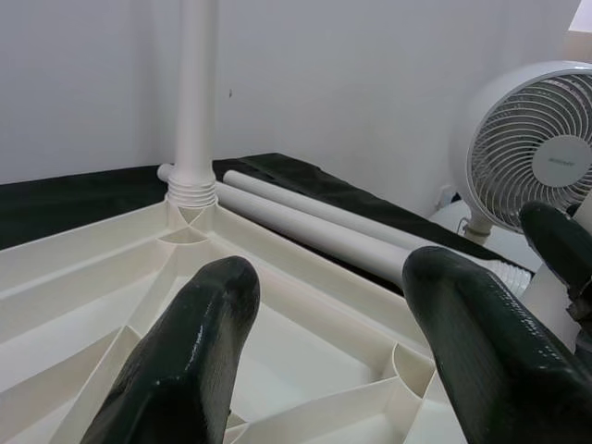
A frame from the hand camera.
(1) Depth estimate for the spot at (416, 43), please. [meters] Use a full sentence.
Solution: From the viewpoint of this photo, the spot at (416, 43) is 0.828 m away.
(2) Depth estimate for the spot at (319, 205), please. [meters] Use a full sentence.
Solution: From the viewpoint of this photo, the spot at (319, 205) is 0.461 m away.
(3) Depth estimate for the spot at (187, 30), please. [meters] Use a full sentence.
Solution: From the viewpoint of this photo, the spot at (187, 30) is 0.325 m away.
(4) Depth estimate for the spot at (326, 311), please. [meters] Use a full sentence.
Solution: From the viewpoint of this photo, the spot at (326, 311) is 0.297 m away.
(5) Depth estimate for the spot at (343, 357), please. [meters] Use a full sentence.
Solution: From the viewpoint of this photo, the spot at (343, 357) is 0.271 m away.
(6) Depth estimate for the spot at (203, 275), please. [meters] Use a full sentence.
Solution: From the viewpoint of this photo, the spot at (203, 275) is 0.087 m away.
